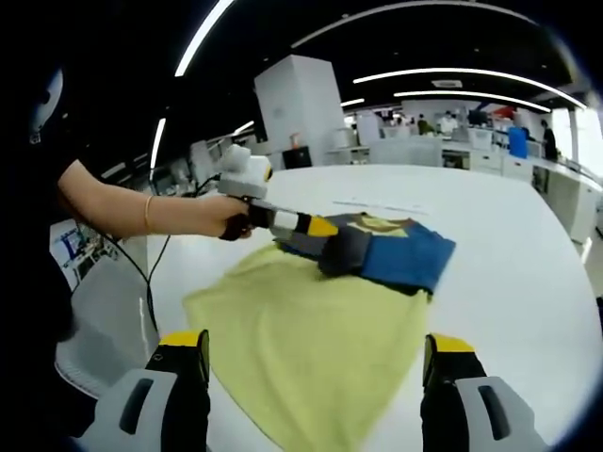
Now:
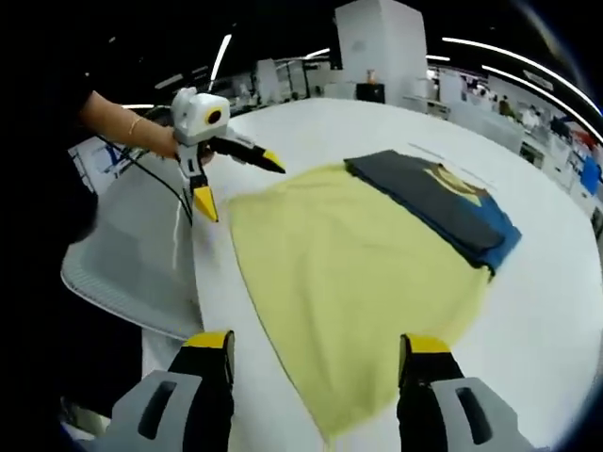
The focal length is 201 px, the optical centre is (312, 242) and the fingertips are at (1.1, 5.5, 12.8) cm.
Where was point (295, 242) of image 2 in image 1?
[245, 323]
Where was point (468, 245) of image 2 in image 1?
[400, 277]
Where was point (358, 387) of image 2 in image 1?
[329, 434]
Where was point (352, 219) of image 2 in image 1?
[289, 293]
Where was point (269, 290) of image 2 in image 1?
[231, 368]
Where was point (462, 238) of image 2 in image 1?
[392, 274]
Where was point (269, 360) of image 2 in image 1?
[245, 424]
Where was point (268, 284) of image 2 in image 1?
[229, 364]
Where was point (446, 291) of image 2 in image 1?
[386, 326]
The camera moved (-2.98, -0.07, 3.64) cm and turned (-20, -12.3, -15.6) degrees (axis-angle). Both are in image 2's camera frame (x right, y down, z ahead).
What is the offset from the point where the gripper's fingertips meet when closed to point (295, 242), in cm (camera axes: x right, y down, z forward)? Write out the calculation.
In image 1: (245, 323)
Lens distortion: too large to triangulate
Estimated depth ≈ 24.4 cm
Right of the camera = (x - centre x) · depth / focal length = (295 - 312) · 24.4 / 201 = -2.1 cm
Down from the camera = (y - centre y) · depth / focal length = (242 - 242) · 24.4 / 201 = 0.0 cm
Offset = (right, down, depth) - fingertips = (-2.1, 0.0, 24.4) - (1.1, 5.5, 12.8) = (-3.2, -5.5, 11.6) cm
Would closing now pinch that exact spot? no
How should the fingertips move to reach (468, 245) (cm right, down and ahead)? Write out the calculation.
In image 1: (400, 277)
Lens distortion: too large to triangulate
Estimated depth ≈ 19.4 cm
Right of the camera ≈ 19.5 cm
Down from the camera ≈ 0.4 cm
Offset = (right, down, depth) - fingertips = (19.5, 0.4, 19.4) - (1.1, 5.5, 12.8) = (18.4, -5.1, 6.6) cm
Would closing now pinch that exact spot? no
